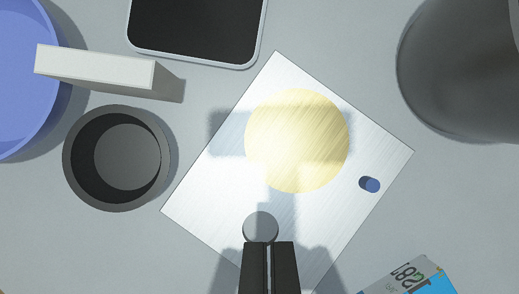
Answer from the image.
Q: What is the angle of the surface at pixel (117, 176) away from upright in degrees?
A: 90
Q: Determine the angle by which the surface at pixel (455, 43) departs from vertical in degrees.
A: 2
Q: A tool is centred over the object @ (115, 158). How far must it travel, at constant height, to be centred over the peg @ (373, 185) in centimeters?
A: 12
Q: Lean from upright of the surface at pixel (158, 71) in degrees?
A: 0
